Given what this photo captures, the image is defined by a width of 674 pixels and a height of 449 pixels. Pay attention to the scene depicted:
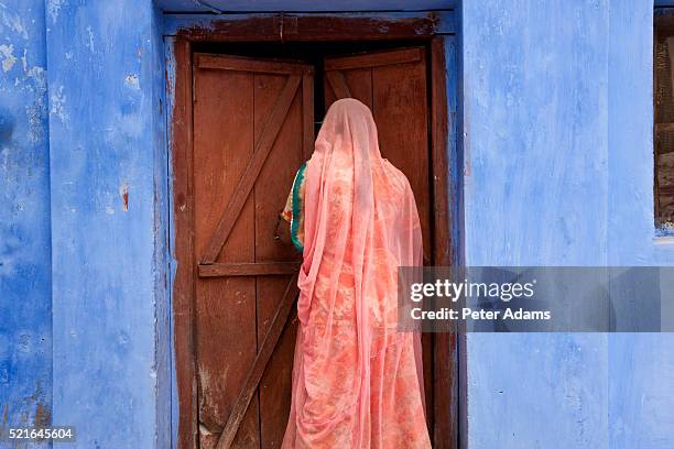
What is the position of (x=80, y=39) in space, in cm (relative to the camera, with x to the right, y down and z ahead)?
(-114, -83, 299)

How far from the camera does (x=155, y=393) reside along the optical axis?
9.87ft

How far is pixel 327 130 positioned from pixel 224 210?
73 centimetres

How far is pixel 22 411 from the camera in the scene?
3.07 m

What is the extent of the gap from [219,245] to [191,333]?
47 cm

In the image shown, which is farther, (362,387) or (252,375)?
(252,375)

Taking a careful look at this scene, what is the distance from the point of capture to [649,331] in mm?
3100

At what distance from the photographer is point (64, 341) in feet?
9.81

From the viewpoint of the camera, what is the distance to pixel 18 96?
10.0 feet

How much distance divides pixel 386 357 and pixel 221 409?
103 centimetres

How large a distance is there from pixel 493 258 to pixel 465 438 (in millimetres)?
849

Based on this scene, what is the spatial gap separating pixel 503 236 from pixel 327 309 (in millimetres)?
859

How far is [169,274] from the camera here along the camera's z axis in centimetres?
328

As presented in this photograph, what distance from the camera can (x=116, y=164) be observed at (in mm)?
3012

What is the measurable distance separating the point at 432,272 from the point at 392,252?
14.4 inches

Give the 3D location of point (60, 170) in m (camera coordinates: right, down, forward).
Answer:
(-1.24, -0.24, 3.00)

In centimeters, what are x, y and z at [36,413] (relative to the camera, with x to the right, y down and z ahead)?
(-137, 86, 307)

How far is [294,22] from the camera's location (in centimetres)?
330

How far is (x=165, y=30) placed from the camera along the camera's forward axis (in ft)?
10.7
